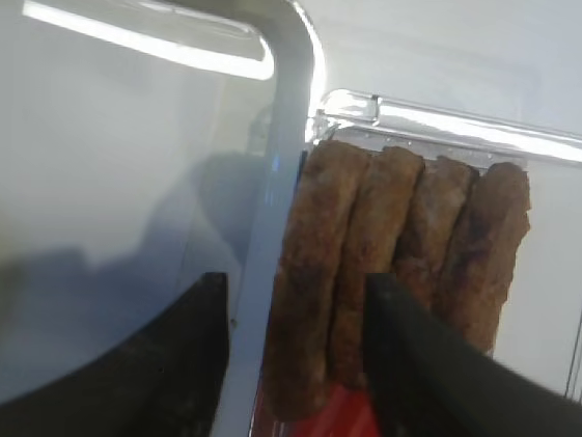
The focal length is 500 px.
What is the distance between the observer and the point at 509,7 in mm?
241

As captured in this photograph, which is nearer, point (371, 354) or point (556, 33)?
point (371, 354)

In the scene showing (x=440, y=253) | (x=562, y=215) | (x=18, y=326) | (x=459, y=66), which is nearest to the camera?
(x=440, y=253)

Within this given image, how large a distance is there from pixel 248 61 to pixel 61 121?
0.248ft

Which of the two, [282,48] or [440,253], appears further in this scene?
[282,48]

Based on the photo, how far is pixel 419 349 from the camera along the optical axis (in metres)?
0.08

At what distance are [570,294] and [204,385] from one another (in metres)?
0.25

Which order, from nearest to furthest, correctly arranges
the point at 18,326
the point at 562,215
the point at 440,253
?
the point at 440,253 → the point at 18,326 → the point at 562,215

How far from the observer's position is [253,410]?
209mm

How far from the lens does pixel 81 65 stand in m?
0.19

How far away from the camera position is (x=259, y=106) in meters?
0.21

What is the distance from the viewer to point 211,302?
10.1 centimetres

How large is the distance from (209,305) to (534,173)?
0.22m

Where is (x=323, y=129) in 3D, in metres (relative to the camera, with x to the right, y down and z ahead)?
(0.013, -0.036, 0.203)

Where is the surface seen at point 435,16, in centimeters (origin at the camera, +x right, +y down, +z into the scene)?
(6.6, -9.3, 23.0)

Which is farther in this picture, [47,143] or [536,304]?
[536,304]

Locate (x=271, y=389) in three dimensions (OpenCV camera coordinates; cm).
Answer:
(-0.7, 5.7, 17.2)

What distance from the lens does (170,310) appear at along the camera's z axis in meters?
0.10

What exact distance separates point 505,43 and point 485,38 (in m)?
0.01

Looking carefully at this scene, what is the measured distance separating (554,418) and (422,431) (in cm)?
2.0

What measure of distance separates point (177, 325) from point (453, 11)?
0.675 ft

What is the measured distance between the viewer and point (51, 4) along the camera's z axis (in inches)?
7.29

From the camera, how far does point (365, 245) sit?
0.16m
